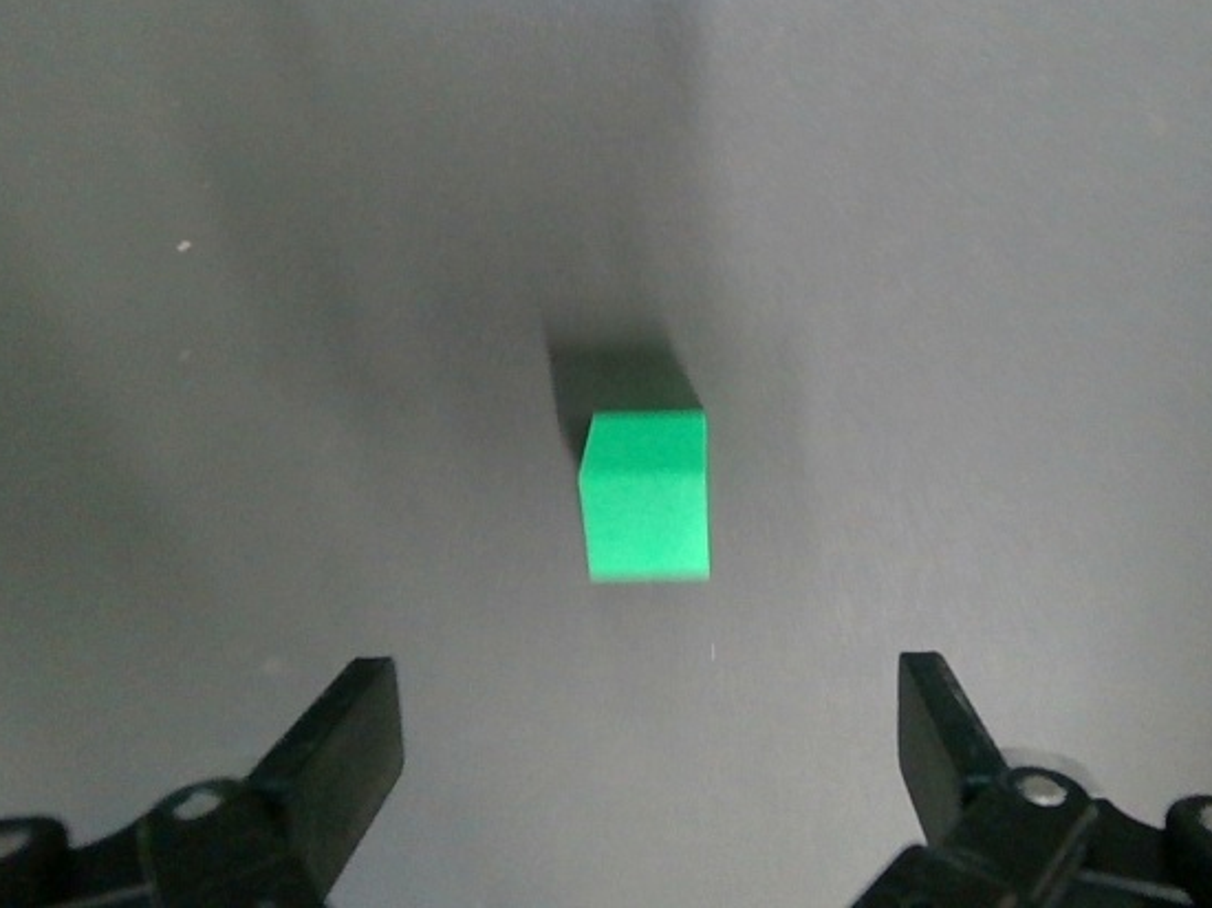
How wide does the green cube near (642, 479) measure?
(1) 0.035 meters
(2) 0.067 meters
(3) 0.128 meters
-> (1)
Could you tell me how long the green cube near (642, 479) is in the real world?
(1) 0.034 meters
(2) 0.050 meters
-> (2)
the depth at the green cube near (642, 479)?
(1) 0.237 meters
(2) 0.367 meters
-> (1)
